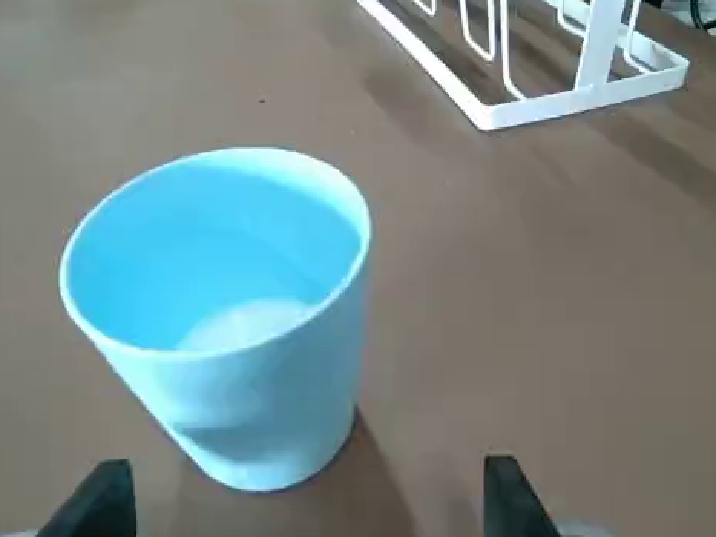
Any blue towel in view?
Nope.
What's farther from the viewpoint: point (x=702, y=13) or point (x=515, y=146)? Use a full sentence.
As for point (x=702, y=13) and point (x=515, y=146), the farther away is point (x=702, y=13).
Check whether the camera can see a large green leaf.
Nope.
Is point (x=502, y=161) less than 51 cm away from where the picture was taken?
Yep.
